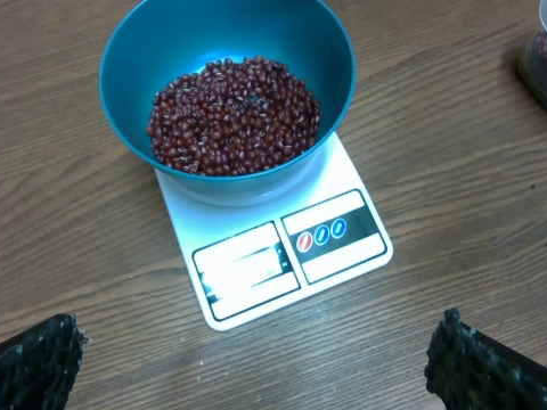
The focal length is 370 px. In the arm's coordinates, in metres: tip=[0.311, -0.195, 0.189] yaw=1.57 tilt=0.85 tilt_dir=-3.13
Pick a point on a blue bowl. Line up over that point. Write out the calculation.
Blue bowl: at (174, 34)
Going straight down, the gripper lands at: (262, 350)
Error right in the picture ≈ -0.072 m
Error up in the picture ≈ 0.229 m
Picture right, in the arm's axes = (cos(yaw), sin(yaw)) = (cos(1.57), sin(1.57)) = (0.001, 1.000)
Picture up, in the arm's axes = (-sin(yaw), cos(yaw)) = (-1.000, 0.001)
Move = error right · picture right + error up · picture up = -0.072 · (0.001, 1.000) + 0.229 · (-1.000, 0.001) = (-0.229, -0.072) m
Goal = tip + move = (0.311, -0.195) + (-0.229, -0.072) = (0.082, -0.267) m
Distance to move = √((-0.229)² + (-0.072)²) = 0.240 m
Lined up before moving (within 0.02 m)? 0.240 ≥ 0.02, so no
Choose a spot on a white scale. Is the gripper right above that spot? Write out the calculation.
White scale: at (271, 251)
Going straight down, the gripper lands at: (262, 350)
Error right in the picture ≈ 0.006 m
Error up in the picture ≈ 0.071 m
Picture right, in the arm's axes = (cos(yaw), sin(yaw)) = (cos(1.57), sin(1.57)) = (0.001, 1.000)
Picture up, in the arm's axes = (-sin(yaw), cos(yaw)) = (-1.000, 0.001)
Move = error right · picture right + error up · picture up = 0.006 · (0.001, 1.000) + 0.071 · (-1.000, 0.001) = (-0.071, 0.006) m
Goal = tip + move = (0.311, -0.195) + (-0.071, 0.006) = (0.240, -0.189) m
Distance to move = √((-0.071)² + 0.006²) = 0.071 m
Lined up (within 0.02 m)? 0.071 ≥ 0.02, so no
